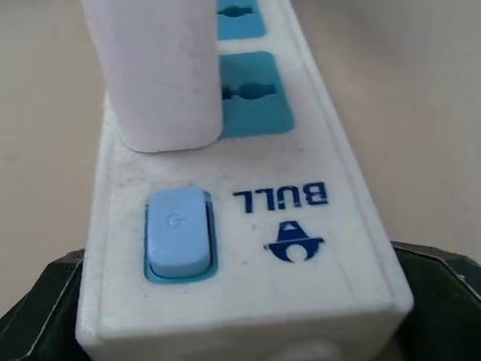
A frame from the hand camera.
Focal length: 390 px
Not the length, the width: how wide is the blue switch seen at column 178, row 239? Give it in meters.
0.011 m
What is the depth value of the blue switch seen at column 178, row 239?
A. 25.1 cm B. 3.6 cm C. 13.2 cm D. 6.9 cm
D
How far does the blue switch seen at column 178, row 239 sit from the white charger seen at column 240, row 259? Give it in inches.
0.4 in
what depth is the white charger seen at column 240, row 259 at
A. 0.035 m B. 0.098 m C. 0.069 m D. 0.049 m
C
